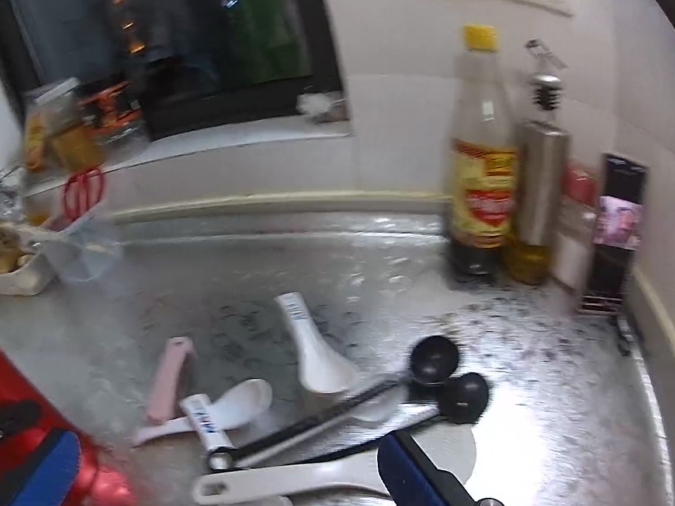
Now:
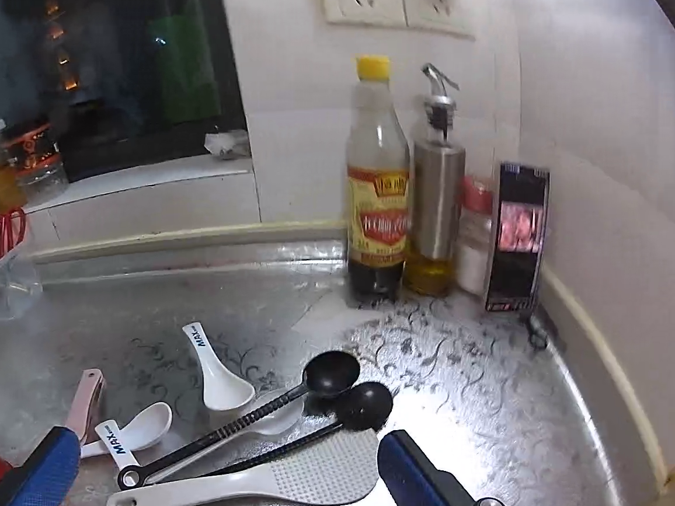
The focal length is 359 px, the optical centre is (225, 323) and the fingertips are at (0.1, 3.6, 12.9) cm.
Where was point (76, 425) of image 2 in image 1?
[160, 398]
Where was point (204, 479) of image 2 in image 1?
[297, 467]
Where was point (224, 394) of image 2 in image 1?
[323, 374]
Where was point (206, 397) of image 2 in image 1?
[302, 377]
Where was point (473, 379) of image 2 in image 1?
[566, 378]
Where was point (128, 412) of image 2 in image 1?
[220, 386]
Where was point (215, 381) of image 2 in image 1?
[313, 360]
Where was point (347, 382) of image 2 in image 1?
[449, 371]
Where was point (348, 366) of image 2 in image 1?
[449, 353]
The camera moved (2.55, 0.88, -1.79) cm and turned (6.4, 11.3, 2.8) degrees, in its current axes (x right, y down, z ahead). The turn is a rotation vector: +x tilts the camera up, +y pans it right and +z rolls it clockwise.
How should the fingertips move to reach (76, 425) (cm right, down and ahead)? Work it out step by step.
Same point in image 1: (160, 398)
Lens distortion: too large to triangulate
Depth by eye ≈ 27.7 cm
Right of the camera ≈ -12.6 cm
Down from the camera ≈ 8.7 cm
From the fingertips = (right, down, depth) - fingertips = (-12.6, 8.7, 27.7) - (0.1, 3.6, 12.9) = (-12.7, 5.1, 14.8) cm
Between the fingers? no
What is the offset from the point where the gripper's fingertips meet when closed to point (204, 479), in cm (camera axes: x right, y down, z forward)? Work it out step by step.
Same point in image 1: (297, 467)
Lens distortion: too large to triangulate
Depth by eye ≈ 22.3 cm
Right of the camera ≈ -1.4 cm
Down from the camera ≈ 10.4 cm
From the fingertips = (right, down, depth) - fingertips = (-1.4, 10.4, 22.3) - (0.1, 3.6, 12.9) = (-1.5, 6.8, 9.4) cm
Between the fingers? no
